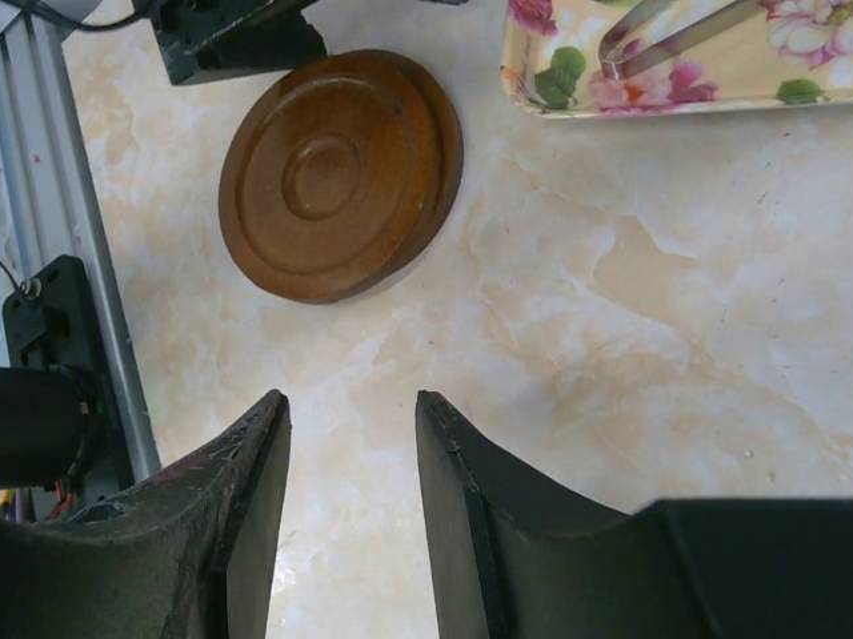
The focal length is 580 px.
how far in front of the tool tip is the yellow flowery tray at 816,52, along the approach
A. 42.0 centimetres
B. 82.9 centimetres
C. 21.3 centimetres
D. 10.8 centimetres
D. 10.8 centimetres
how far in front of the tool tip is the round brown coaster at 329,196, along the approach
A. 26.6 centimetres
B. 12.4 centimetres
B. 12.4 centimetres
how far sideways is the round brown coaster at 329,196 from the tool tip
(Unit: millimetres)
Left 14 millimetres.
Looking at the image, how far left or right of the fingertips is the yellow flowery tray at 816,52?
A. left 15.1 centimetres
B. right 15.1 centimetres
B. right 15.1 centimetres
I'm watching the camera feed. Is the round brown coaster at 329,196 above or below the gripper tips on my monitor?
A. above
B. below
A. above
